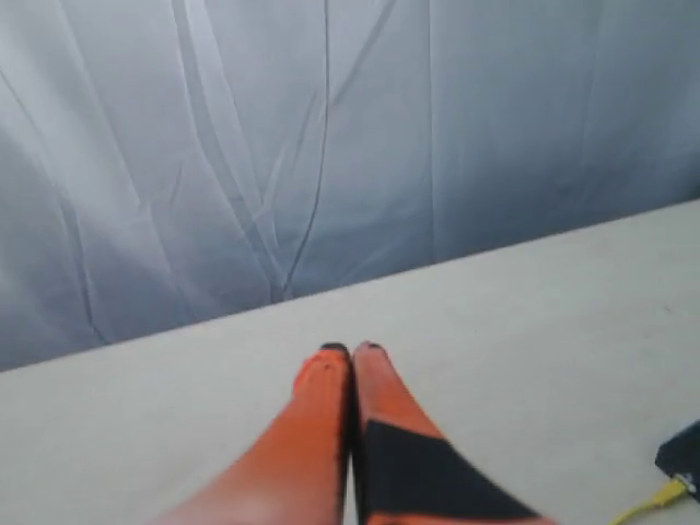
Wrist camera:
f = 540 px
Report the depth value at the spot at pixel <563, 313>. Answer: 0.632 metres
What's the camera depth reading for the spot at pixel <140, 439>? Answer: 0.529 metres
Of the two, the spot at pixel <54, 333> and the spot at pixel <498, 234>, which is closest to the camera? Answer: the spot at pixel <54, 333>
